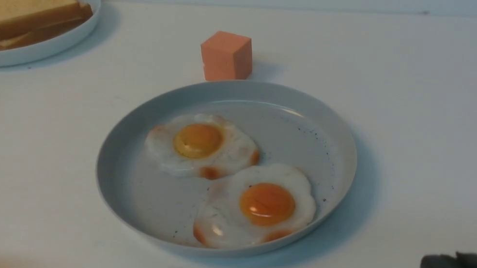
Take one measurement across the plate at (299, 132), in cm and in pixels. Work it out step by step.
True size ≈ 18.3 cm
Opposite edges: (97, 178), (356, 160)
Size in the image = √((356 - 97)² + (178 - 160)²) = 260 px
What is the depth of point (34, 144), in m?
0.355
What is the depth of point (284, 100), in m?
0.379
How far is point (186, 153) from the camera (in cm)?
33.4
